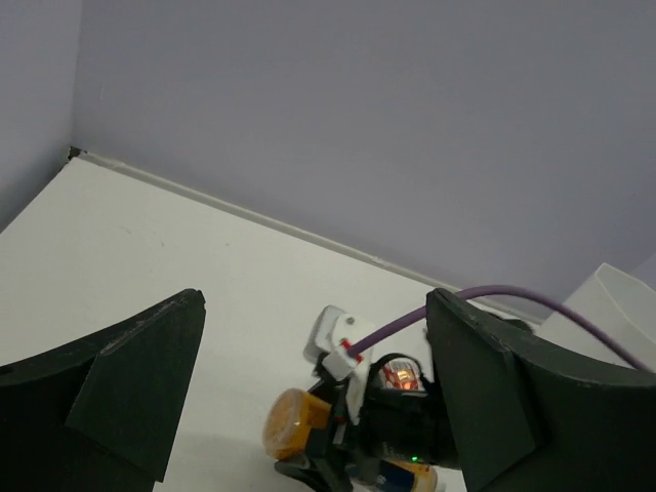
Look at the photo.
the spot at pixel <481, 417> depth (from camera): 10.0 cm
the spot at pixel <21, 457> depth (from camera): 6.3 cm
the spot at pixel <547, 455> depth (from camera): 7.0 cm
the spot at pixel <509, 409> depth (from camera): 8.4 cm
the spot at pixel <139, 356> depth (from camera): 9.9 cm
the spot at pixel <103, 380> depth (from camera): 8.4 cm
